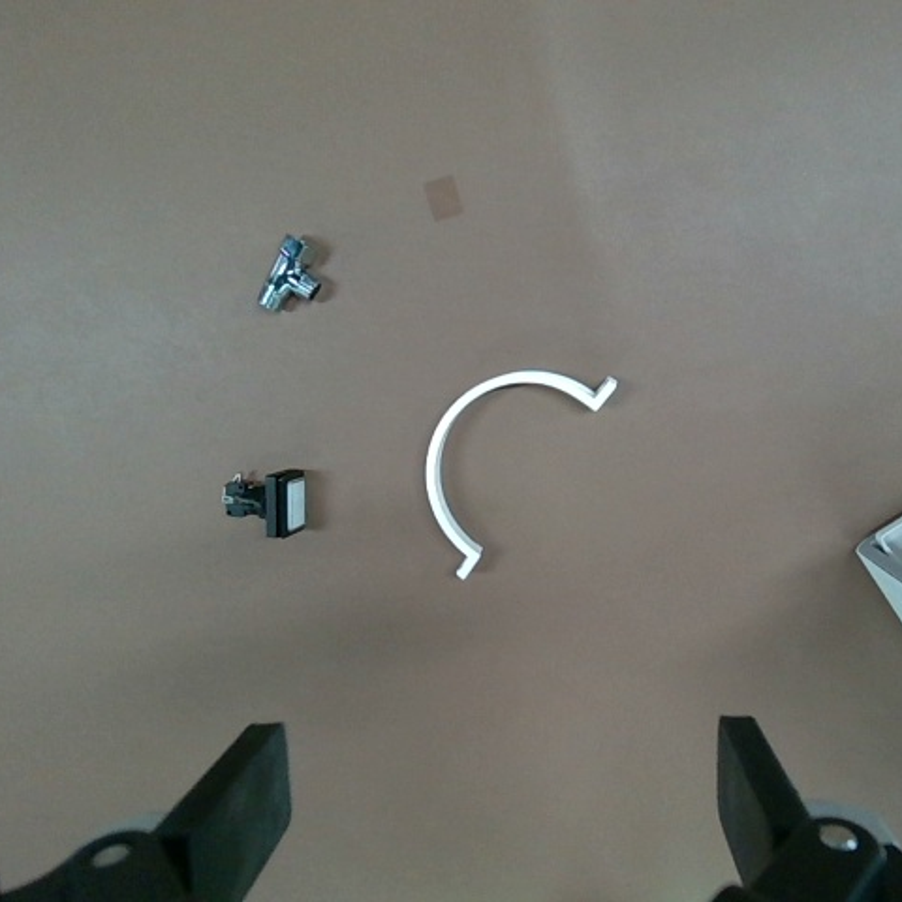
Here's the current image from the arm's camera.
- Report the distance the white curved strip at pixel (528, 376) lies ahead of the fingertips along the gripper's heading. Give it in centimeters. No need to be exact. Number only.
= 42
